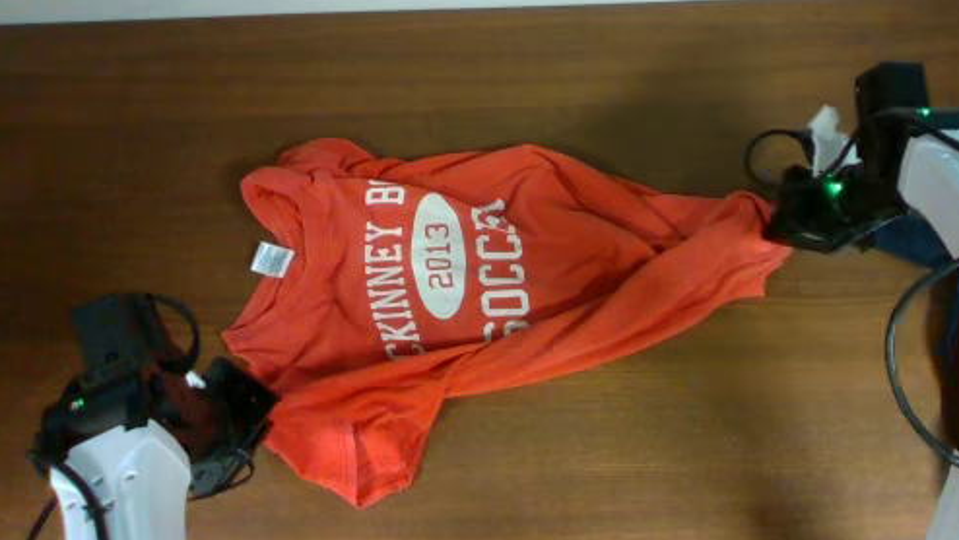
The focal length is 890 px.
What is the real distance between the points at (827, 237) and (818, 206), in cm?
3.5
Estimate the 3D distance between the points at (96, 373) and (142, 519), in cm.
17.2
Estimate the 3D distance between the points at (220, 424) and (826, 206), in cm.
55.9
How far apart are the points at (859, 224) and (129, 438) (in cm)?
62.4
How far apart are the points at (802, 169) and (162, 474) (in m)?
0.609
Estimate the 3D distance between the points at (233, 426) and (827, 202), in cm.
55.5
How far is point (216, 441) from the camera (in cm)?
68.3
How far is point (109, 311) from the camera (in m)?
0.625
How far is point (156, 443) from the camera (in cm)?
53.4
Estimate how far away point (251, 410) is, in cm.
73.1
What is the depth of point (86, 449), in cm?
52.8
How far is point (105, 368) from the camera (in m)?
0.616
